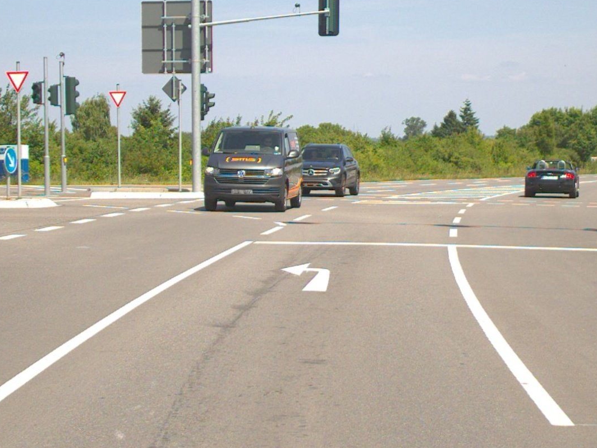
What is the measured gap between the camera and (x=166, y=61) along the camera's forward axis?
59891 mm

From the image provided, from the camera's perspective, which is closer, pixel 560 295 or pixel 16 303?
pixel 16 303

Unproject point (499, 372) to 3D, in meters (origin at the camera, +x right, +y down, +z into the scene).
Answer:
(1.39, 1.02, 13.30)

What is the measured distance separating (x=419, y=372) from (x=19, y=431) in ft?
12.0

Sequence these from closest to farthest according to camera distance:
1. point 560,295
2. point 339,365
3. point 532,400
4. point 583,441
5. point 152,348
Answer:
point 583,441 → point 532,400 → point 339,365 → point 152,348 → point 560,295

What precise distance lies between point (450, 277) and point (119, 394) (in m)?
11.2

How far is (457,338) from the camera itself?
51.1 feet

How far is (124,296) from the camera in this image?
19518 mm

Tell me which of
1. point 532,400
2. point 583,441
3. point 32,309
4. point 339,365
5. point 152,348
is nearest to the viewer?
point 583,441

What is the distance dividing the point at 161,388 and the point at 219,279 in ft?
32.0

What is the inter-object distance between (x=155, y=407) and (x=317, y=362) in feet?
8.40

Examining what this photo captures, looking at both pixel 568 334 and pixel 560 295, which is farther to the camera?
pixel 560 295

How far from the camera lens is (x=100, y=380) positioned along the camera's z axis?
12597mm

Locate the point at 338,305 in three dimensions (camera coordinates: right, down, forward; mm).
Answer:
(391, 779, 18620)

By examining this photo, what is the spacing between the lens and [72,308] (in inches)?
707

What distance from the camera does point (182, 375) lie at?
13.0 m

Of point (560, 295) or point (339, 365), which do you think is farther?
point (560, 295)

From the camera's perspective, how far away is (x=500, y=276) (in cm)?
2309

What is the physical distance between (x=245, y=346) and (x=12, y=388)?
2967 millimetres

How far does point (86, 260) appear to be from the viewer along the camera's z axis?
2539 centimetres

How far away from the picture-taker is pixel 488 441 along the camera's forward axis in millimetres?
10210

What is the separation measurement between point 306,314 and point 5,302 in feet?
9.98

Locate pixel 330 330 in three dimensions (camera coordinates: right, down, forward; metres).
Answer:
(0.27, 0.89, 16.12)
